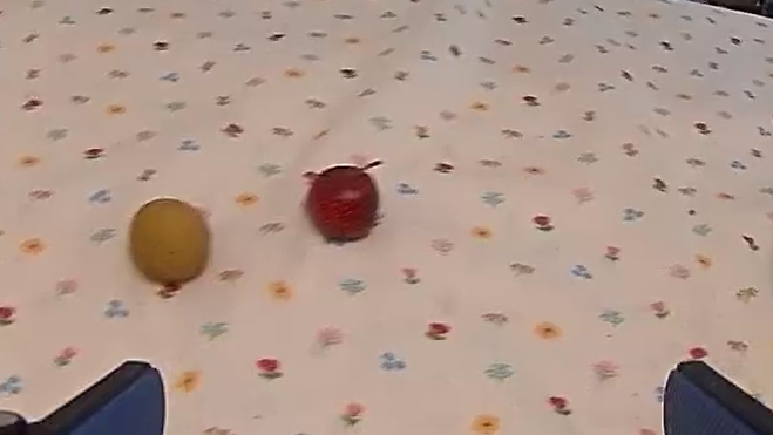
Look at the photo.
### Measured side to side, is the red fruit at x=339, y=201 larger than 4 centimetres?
no

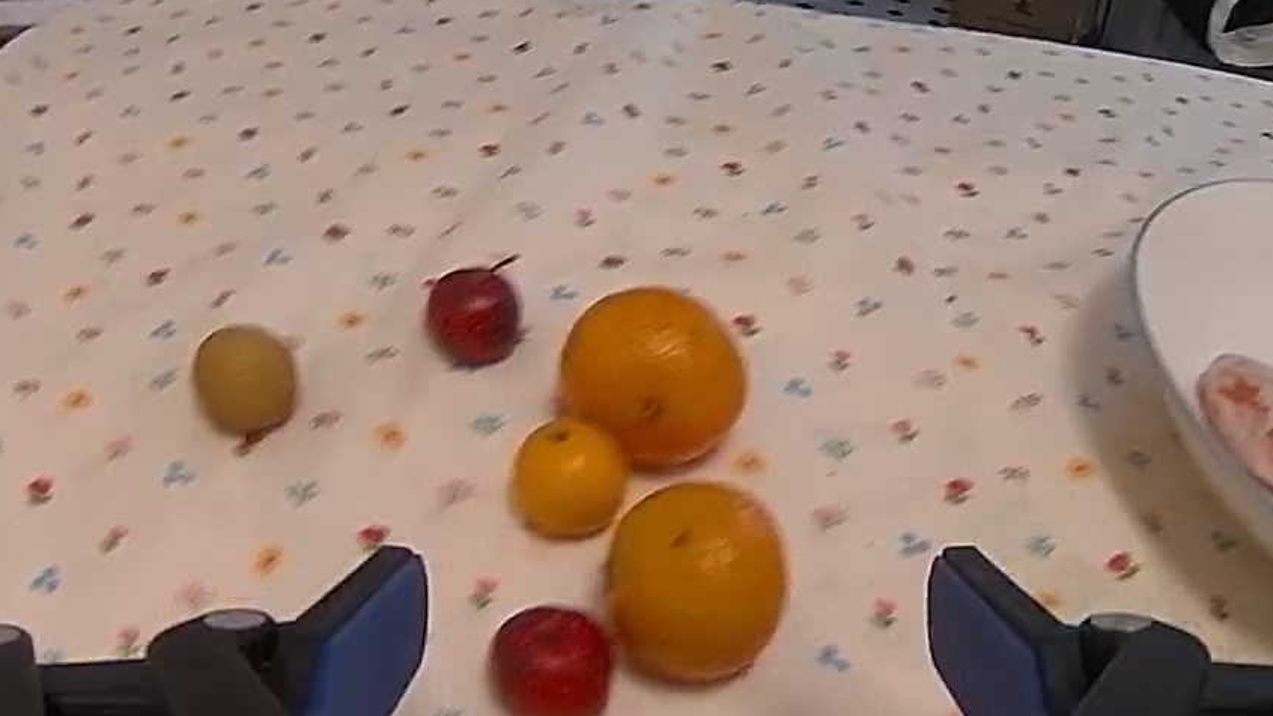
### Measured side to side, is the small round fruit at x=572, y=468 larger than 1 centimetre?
yes

